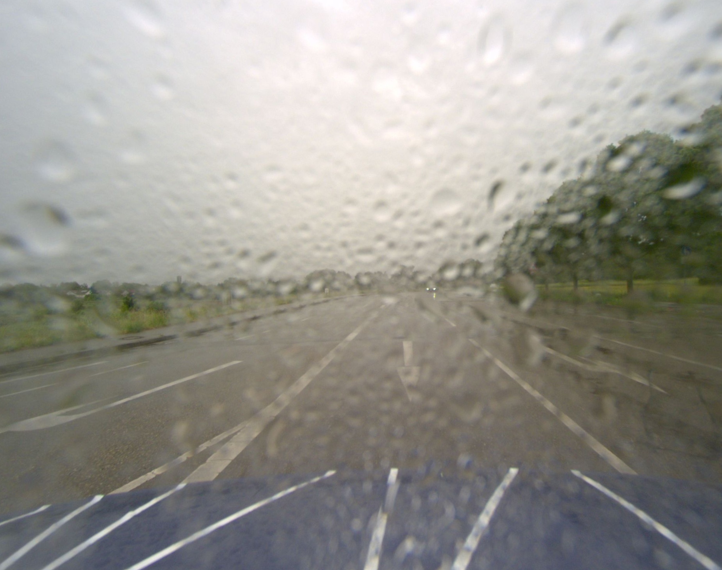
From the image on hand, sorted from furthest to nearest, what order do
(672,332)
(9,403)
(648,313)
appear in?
(648,313) → (672,332) → (9,403)

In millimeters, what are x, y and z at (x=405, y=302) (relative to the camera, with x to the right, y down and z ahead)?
(3892, 1494, 29650)

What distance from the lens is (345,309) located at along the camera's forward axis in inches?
962

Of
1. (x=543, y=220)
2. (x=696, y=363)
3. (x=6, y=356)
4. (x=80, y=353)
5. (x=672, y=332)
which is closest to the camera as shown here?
(x=696, y=363)

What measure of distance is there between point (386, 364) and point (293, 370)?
1.90m

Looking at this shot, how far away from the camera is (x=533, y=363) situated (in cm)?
659

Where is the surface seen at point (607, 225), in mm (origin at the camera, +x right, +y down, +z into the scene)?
(17492, -4160, 23443)

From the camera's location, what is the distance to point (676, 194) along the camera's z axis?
16.7m

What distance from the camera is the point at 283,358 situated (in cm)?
887

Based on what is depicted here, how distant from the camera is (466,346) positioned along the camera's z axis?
869cm

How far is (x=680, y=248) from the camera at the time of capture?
866 inches

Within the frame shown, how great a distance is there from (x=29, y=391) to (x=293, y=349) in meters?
5.12

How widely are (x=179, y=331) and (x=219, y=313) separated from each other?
6.30m

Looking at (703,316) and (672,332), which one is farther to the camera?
(703,316)

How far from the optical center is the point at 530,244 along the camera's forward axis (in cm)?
3584

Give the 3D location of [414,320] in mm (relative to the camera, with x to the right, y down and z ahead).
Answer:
(2456, 1584, 15512)

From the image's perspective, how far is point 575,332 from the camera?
393 inches

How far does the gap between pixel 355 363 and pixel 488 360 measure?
278 cm

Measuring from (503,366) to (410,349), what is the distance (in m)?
2.68

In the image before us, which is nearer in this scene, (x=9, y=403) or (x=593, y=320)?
(x=9, y=403)

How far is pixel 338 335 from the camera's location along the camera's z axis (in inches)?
488

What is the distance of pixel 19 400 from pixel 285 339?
636cm

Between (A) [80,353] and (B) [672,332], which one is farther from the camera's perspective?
(A) [80,353]
